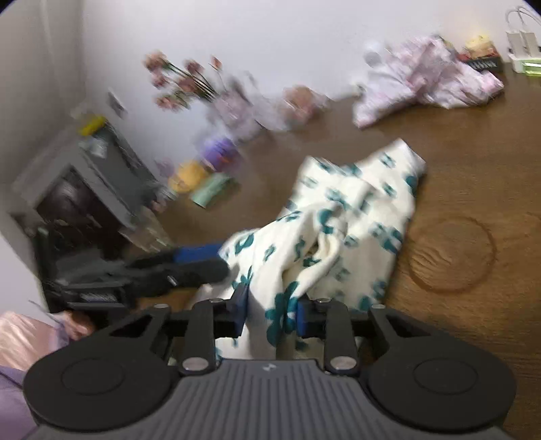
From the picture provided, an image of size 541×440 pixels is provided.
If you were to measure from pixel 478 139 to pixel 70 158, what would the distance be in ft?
13.092

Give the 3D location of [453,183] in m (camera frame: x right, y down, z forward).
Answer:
(0.184, -0.048, 0.206)

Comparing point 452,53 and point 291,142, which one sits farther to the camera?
point 291,142

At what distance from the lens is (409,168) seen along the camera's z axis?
215mm

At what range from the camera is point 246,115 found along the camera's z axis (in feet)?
3.322

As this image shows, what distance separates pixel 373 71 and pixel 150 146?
2428 mm

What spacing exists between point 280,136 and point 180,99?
0.596 m

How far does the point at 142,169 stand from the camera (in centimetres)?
288.5

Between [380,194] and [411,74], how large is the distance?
0.887ft

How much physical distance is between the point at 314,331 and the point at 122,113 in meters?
2.809

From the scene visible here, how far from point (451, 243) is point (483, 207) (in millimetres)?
52

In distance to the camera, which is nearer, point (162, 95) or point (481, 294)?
point (481, 294)

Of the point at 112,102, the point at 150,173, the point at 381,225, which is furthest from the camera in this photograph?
the point at 150,173

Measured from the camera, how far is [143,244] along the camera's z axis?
21.31 inches

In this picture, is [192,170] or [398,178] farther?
[192,170]

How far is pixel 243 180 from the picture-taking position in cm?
60.1

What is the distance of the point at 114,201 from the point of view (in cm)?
300.5

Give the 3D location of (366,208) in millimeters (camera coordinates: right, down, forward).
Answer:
(81, -19, 208)

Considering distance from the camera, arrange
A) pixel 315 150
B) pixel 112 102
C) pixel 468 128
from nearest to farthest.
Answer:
pixel 468 128 < pixel 315 150 < pixel 112 102

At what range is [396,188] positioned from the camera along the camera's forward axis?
0.708 feet

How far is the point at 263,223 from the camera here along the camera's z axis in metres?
0.377

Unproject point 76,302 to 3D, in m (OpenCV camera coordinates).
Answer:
(-0.164, 0.059, 0.158)

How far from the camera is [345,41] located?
1.830ft
